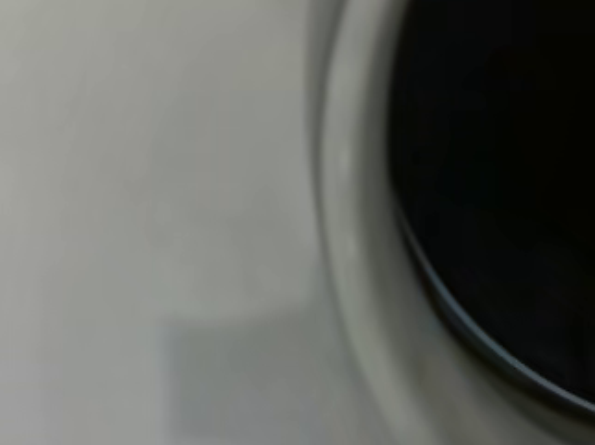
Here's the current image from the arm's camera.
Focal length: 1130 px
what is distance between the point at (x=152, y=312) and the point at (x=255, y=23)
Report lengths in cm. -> 5.0 centimeters
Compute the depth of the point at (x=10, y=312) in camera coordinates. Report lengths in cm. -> 18.8 centimeters
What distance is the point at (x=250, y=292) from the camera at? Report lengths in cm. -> 18.2 centimeters
